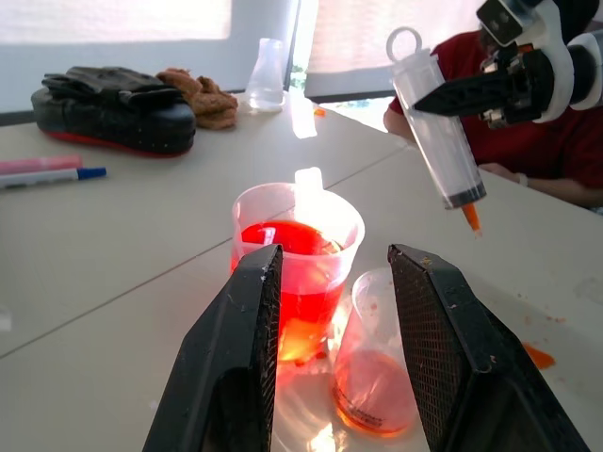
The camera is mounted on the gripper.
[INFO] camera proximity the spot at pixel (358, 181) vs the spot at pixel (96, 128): spot at pixel (96, 128)
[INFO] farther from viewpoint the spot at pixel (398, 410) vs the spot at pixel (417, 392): spot at pixel (398, 410)
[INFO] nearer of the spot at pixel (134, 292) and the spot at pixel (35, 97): spot at pixel (134, 292)
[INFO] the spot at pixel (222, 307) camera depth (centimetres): 6.9
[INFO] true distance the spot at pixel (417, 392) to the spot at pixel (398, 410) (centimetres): 19.2
